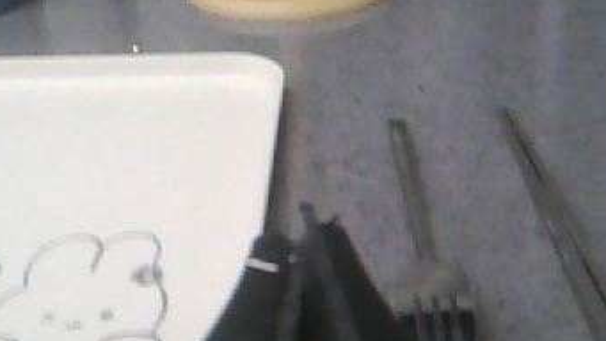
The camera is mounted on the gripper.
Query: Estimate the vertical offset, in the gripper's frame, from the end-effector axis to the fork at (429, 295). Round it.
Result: down by 0.10 m
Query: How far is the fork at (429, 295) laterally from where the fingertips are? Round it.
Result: right by 0.04 m
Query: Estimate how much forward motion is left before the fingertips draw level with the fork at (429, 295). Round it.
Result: 0.14 m
